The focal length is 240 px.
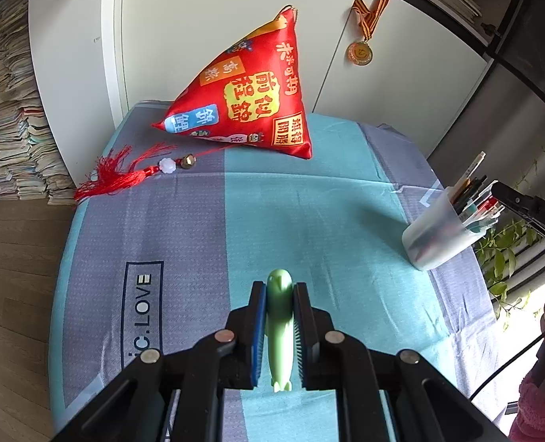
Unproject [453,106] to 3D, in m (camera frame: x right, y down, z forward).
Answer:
(0.623, -0.407, 0.603)

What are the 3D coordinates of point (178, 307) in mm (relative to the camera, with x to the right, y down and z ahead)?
(-83, 75, 192)

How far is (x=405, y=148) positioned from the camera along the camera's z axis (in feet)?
1.430

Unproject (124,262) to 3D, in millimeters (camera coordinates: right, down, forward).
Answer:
(-142, 39, 201)

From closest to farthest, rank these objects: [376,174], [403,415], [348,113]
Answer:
[403,415] → [376,174] → [348,113]

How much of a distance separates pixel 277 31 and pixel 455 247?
32.3 cm

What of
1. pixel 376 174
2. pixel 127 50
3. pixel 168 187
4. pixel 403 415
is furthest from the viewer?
pixel 127 50

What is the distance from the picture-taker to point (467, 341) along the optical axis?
215 millimetres

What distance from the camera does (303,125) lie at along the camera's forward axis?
0.296m

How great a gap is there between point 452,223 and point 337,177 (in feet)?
0.550

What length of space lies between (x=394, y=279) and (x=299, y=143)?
0.685 ft

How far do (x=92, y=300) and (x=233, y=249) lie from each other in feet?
0.495

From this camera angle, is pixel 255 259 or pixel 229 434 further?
pixel 255 259

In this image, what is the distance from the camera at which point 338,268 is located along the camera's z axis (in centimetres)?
24.9

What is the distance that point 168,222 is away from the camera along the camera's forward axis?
236 mm

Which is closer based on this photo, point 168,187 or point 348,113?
point 168,187

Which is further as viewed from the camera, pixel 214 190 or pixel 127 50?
pixel 127 50

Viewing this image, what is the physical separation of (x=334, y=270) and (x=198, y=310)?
0.142 metres

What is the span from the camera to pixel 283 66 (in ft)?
0.774

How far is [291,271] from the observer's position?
23.6 centimetres

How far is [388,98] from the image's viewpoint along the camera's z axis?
59.9cm

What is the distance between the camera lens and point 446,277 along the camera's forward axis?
0.272 meters

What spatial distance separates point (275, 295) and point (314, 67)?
23.41 inches
